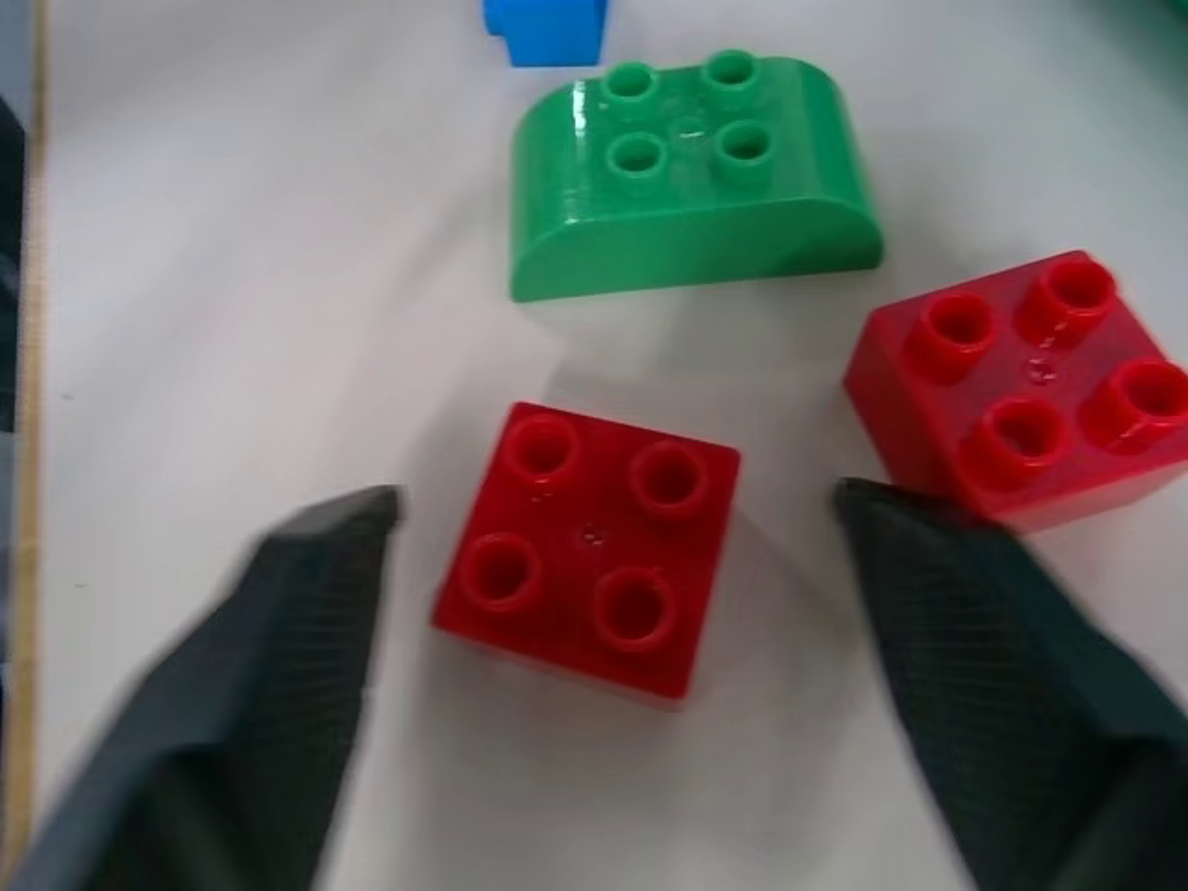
Reading across the image the way English is read, which one comes later, the green block at column 715, row 171 or the red block at column 1012, row 394?
the red block
Were the wrist camera rolled upside down about its lens axis, would the green block at column 715, row 171 show up to the right or left of the red block at column 1012, row 394?
right
If the photo were read like a map with north at the top, which of the green block at column 715, row 171 or the red block at column 1012, row 394 would be further south?
the red block
Is the sign of range_to(the blue block at column 546, row 32) minus range_to(the red block at column 1012, row 394) positive or negative?
positive
If fog creeps into the image from the top edge, which of the blue block at column 546, row 32 or the green block at column 715, row 171 is swallowed first?
the blue block
